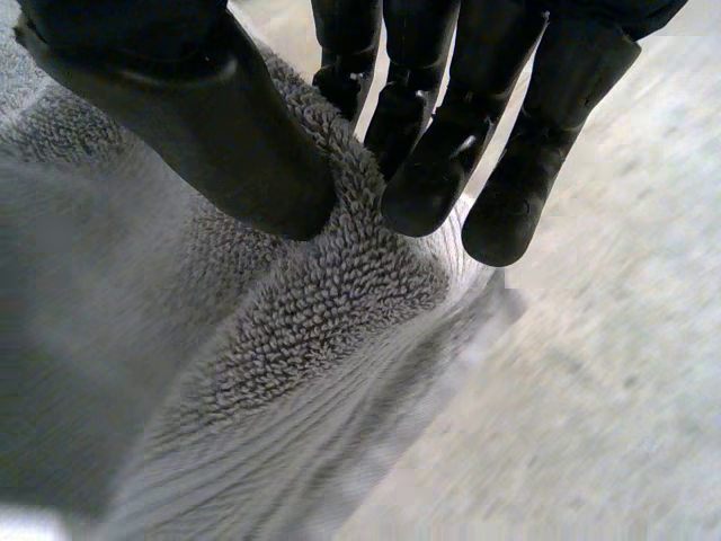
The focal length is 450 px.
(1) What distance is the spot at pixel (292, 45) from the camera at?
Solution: 80.7 cm
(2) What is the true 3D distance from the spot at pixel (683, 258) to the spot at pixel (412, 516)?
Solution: 47.4 cm
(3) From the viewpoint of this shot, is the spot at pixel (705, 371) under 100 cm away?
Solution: yes
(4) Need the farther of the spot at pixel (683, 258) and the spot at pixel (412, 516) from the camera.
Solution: the spot at pixel (683, 258)
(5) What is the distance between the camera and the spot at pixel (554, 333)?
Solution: 55.4 cm
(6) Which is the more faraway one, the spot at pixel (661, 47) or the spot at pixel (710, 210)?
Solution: the spot at pixel (661, 47)
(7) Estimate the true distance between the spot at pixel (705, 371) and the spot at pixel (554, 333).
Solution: 17.3 cm
